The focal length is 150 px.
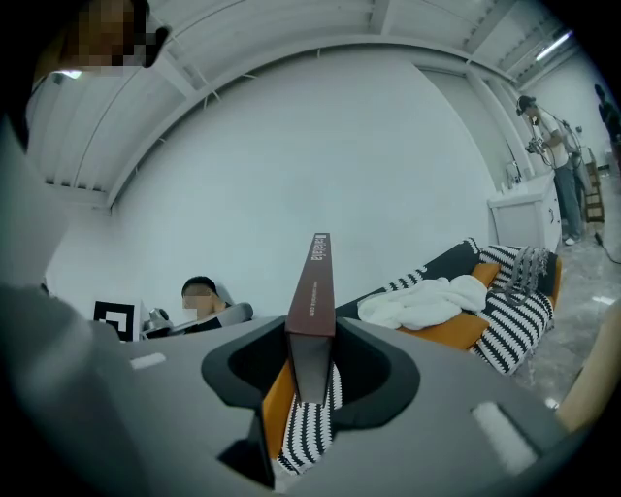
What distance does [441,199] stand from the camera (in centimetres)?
75.0

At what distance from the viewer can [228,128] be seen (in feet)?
2.871

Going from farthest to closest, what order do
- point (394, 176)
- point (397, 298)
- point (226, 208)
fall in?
point (226, 208), point (394, 176), point (397, 298)

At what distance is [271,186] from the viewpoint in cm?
85.9

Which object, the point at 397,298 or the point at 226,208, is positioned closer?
the point at 397,298

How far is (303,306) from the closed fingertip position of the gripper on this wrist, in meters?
0.011

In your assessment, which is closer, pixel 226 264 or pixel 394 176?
pixel 394 176

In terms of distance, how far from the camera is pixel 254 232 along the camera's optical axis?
0.883 metres

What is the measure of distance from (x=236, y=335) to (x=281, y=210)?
33.35 inches

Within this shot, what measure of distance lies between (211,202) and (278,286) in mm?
769

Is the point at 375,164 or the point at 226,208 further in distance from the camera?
the point at 226,208

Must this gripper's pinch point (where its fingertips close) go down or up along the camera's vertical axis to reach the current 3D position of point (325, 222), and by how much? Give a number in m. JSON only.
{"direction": "up", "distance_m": 0.204}

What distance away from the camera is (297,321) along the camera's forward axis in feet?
0.307

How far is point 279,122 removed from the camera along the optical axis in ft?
2.728

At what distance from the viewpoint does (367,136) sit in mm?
777

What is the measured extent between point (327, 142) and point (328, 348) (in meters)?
1.046

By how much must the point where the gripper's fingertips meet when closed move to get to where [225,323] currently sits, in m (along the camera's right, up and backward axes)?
(-0.094, -0.039, -0.047)

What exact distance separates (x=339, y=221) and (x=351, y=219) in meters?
0.075

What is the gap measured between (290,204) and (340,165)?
388 millimetres

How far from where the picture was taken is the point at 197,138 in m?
0.909

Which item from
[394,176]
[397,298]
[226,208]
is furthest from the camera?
[226,208]

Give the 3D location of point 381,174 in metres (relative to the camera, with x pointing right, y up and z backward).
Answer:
(0.454, 0.459, -0.784)

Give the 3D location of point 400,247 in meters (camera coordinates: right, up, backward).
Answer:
(0.559, 0.010, -0.798)

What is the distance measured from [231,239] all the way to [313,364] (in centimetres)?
97.0

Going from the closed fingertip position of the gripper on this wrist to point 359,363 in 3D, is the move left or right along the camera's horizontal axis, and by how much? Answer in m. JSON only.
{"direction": "right", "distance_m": 0.037}

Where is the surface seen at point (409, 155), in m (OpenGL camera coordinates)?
(0.677, 0.618, -0.755)

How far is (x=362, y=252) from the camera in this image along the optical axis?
2.699ft
